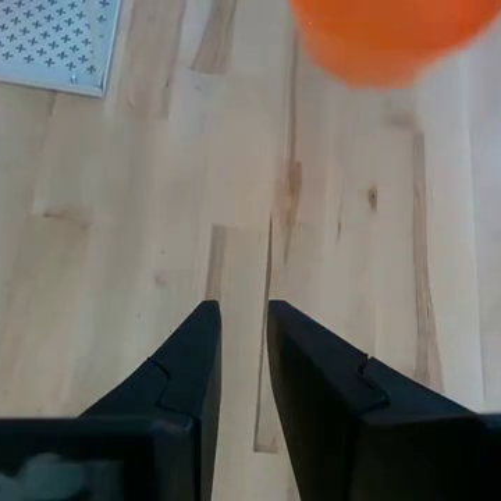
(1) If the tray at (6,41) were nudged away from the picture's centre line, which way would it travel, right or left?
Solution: left
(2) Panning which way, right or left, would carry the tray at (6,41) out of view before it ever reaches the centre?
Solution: right
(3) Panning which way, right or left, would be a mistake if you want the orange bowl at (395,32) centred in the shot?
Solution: left
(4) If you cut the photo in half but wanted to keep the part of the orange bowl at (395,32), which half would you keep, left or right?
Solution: right
